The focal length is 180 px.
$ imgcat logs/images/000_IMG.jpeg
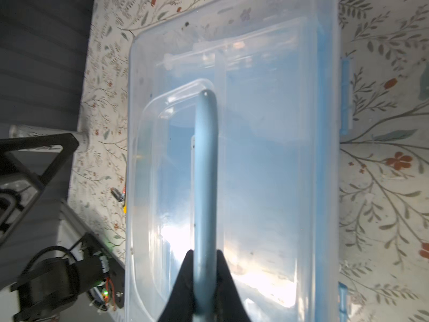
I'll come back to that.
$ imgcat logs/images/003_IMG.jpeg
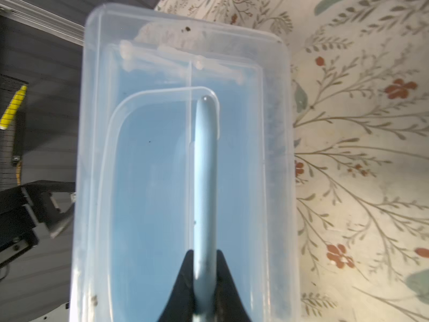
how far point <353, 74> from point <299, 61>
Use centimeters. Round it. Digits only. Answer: 5
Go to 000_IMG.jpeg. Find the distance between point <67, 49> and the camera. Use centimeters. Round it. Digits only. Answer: 50
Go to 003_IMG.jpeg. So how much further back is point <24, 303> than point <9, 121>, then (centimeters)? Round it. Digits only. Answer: 14
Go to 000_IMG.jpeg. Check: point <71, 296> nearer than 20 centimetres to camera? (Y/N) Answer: N
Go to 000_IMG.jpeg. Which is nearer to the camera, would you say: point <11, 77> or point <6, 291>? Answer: point <6, 291>
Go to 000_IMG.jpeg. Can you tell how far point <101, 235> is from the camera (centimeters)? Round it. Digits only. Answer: 45
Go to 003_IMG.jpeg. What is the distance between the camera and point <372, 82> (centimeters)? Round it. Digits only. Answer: 14
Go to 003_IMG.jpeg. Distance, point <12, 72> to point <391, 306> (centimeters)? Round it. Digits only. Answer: 92
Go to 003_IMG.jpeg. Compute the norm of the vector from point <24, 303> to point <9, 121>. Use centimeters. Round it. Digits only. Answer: 56
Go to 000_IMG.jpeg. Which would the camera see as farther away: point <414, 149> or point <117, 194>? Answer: point <117, 194>
